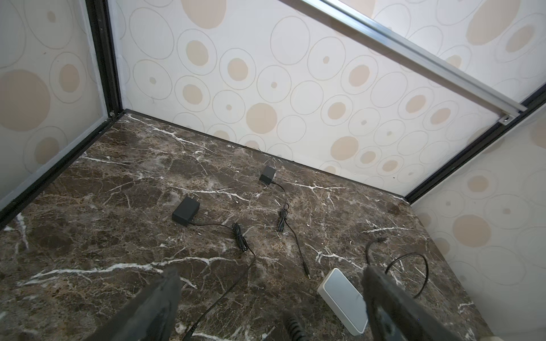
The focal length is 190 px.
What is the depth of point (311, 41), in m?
0.503
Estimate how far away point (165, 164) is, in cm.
49.3
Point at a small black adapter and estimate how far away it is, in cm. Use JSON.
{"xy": [268, 178], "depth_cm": 56.7}
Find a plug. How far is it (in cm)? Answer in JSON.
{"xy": [307, 274], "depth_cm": 43.2}
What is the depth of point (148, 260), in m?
0.341
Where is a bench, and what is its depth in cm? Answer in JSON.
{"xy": [117, 191], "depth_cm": 40.1}
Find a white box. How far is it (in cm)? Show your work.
Location: (342, 301)
Edge pixels: (333, 312), (359, 292)
Apparent size = √((359 - 333)² + (312 - 292)²) = 33 px
True size ≈ 7.4 cm
Distance from the camera = focal length · true size / apparent size = 190 · 7.4 / 33 = 42.6 cm
